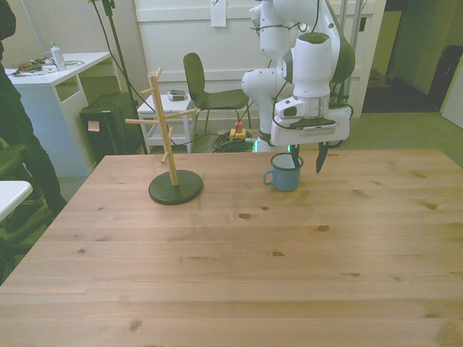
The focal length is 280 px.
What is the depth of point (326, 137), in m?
0.716
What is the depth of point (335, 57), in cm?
68.1
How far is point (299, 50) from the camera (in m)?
0.614
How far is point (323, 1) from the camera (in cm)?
74.1
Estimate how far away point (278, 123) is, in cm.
68.7
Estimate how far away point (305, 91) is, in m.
0.643
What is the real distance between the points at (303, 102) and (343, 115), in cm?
11.7
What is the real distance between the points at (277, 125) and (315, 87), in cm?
12.2
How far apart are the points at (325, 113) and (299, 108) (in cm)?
6.5
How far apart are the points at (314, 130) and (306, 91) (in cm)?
10.9
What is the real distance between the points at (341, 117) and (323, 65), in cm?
14.8
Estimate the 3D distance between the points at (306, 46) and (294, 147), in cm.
24.4
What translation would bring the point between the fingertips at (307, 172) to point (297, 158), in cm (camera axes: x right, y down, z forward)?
-3.7, -3.7, -3.4
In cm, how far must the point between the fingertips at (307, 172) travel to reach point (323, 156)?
6.4
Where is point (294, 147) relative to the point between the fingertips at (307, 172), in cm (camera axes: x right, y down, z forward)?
-4.8, -6.6, -5.1
